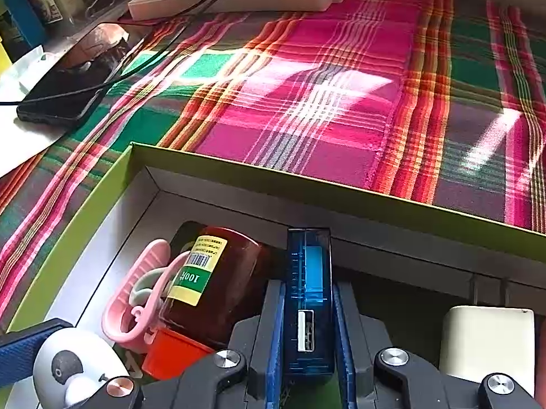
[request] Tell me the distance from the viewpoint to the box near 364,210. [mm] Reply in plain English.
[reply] Seen from the camera, the box near 364,210 lies at a depth of 121 mm.
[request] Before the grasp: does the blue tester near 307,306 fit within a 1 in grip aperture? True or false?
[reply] true
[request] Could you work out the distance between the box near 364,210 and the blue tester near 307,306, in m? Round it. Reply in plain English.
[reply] The segment joining the box near 364,210 and the blue tester near 307,306 has a length of 0.04 m.
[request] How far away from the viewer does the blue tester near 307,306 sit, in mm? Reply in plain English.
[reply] The camera sees the blue tester near 307,306 at a depth of 107 mm.
